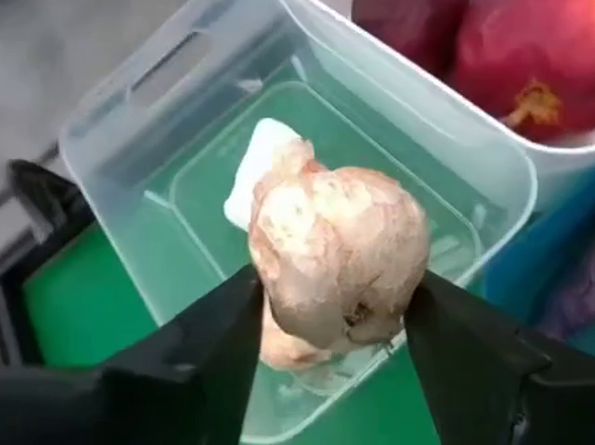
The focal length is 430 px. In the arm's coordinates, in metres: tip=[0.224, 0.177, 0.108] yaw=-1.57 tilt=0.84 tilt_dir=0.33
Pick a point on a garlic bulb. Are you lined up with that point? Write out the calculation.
Garlic bulb: pixel (335, 266)
Spot straight below the gripper: (336, 286)
Offset right in the picture ~ 0.007 m
Offset up in the picture ~ -0.003 m
Picture right, in the arm's axes = (cos(yaw), sin(yaw)) = (cos(-1.57), sin(-1.57)) = (0.001, -1.000)
Picture up, in the arm's axes = (-sin(yaw), cos(yaw)) = (1.000, 0.001)
Move = offset right * picture right + offset up * picture up = 0.007 * (0.001, -1.000) + (-0.003) * (1.000, 0.001) = (-0.003, -0.007) m
New position = tip + move = (0.224, 0.177) + (-0.003, -0.007) = (0.221, 0.170) m
Distance to move = sqrt((-0.003)**2 + (-0.007)**2) = 0.008 m
Lined up (within 0.02 m)? 0.008 < 0.02, so yes
